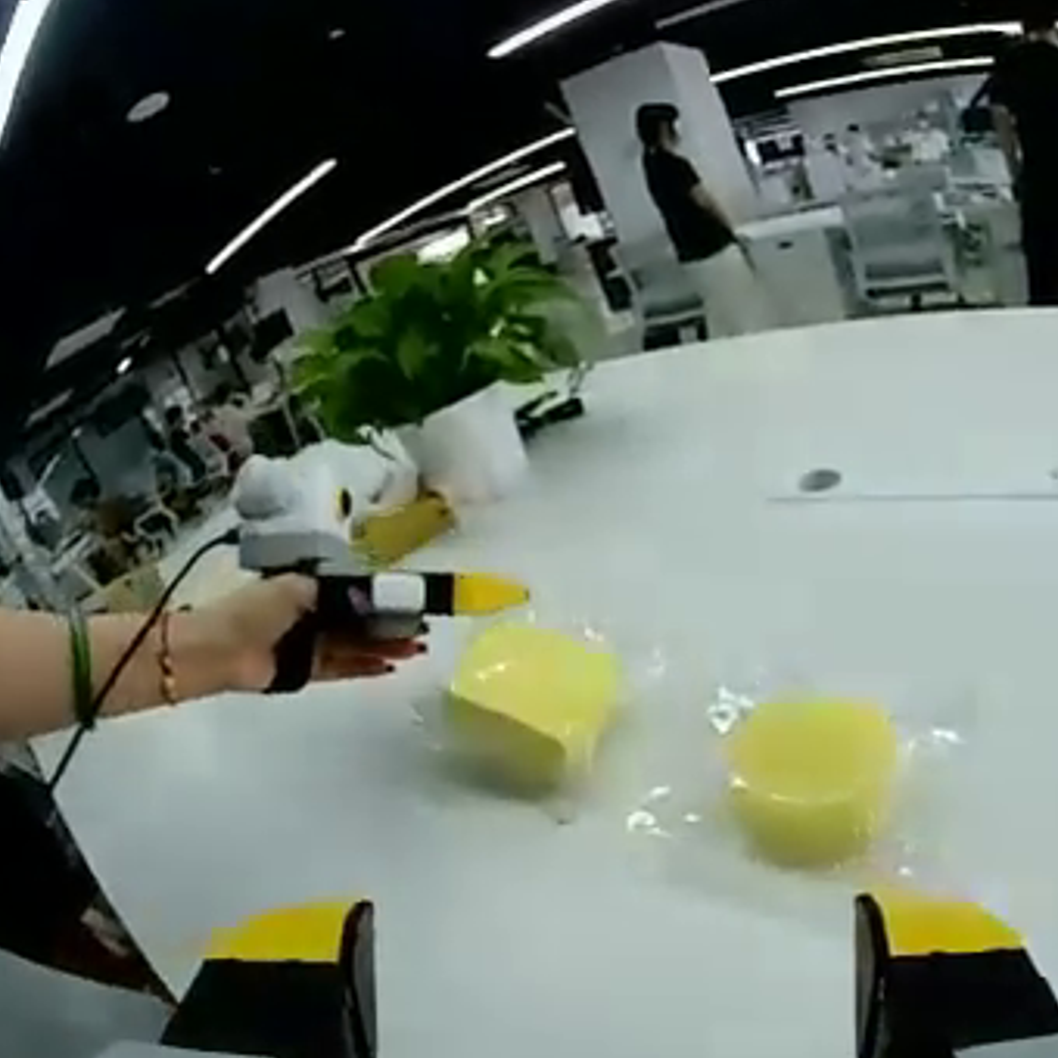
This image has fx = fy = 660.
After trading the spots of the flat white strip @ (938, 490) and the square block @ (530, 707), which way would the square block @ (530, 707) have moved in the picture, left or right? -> Right
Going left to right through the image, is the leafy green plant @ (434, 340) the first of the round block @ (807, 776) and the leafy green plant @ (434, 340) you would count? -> Yes
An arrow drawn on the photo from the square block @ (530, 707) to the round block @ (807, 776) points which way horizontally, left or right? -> Right
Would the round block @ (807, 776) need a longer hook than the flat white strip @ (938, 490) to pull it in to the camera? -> No
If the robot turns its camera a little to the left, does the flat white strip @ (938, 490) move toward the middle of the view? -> No
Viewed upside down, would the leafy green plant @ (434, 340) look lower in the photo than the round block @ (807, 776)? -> Yes
